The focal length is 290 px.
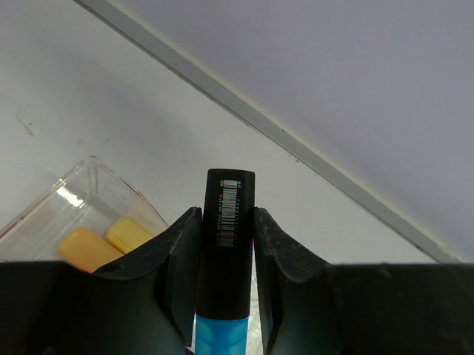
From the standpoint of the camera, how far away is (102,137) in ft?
0.808

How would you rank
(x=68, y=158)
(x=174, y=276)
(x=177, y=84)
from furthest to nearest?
(x=177, y=84) > (x=68, y=158) > (x=174, y=276)

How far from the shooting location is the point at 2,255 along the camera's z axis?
0.191 meters

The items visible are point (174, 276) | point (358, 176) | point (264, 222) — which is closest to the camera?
point (174, 276)

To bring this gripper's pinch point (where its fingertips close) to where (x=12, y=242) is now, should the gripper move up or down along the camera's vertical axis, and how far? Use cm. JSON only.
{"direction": "down", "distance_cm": 2.6}

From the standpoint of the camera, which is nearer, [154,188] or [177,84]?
[154,188]

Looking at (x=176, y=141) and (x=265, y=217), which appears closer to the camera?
(x=265, y=217)

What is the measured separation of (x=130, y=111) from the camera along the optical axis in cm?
26.6

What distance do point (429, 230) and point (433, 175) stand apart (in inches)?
4.20

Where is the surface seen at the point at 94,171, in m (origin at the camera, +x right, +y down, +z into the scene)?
(-0.117, -0.008, 0.234)

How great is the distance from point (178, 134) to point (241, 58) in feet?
0.336

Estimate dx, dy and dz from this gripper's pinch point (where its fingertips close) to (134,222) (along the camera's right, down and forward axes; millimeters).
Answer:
(-76, 16, 78)

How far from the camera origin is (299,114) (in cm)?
32.0

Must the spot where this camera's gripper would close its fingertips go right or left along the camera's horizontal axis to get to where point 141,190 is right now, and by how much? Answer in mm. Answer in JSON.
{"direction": "left", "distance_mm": 77}

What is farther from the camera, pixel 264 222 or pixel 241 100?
pixel 241 100

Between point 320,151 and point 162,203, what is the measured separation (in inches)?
7.79

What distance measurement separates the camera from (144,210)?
24.0cm

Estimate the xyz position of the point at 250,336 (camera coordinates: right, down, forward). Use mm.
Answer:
(10, 128, 238)

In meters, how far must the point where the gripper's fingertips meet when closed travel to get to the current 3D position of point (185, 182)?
0.123

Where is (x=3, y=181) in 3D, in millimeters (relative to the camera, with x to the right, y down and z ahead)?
(-170, 0, 206)

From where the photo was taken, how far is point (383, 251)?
33.2 centimetres

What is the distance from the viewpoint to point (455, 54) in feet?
0.690

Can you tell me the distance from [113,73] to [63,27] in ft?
0.201

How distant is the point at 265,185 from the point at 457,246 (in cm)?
28.0

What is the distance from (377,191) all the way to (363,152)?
0.213 ft

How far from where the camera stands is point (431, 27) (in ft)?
0.667

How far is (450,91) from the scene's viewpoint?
23.2 cm
